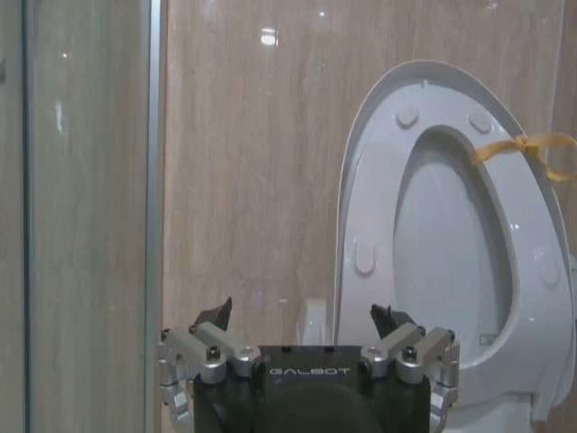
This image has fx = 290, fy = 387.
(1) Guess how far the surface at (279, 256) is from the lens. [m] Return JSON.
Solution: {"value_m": 0.786}
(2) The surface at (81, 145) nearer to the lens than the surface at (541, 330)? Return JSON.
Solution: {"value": false}
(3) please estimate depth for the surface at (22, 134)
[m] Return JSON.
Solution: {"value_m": 0.384}
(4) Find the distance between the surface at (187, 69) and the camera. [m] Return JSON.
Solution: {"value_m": 0.771}
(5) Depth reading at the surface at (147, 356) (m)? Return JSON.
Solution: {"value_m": 0.742}
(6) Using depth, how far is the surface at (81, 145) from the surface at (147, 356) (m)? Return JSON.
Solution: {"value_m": 0.434}
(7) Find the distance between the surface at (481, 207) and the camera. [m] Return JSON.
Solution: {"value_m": 0.537}
